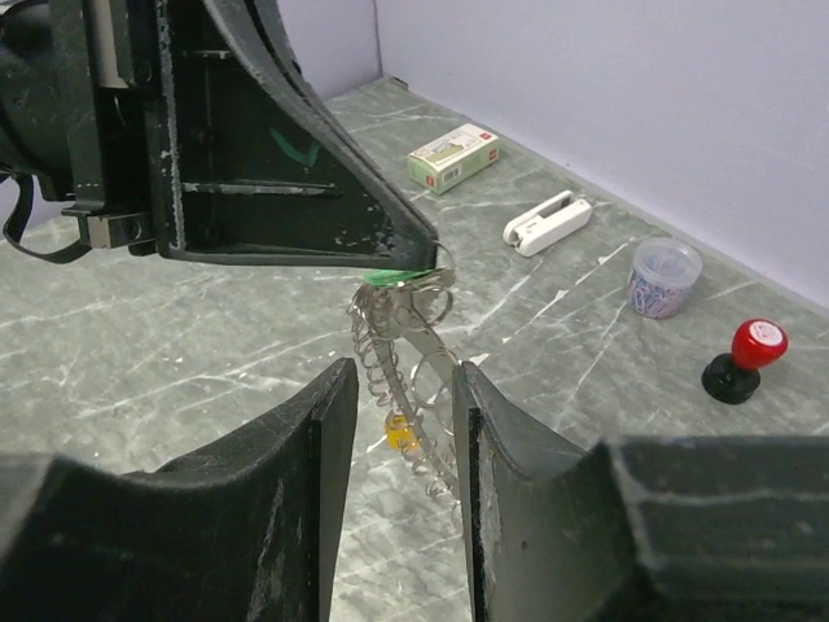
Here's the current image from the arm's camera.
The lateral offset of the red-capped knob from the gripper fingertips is 26 cm right.
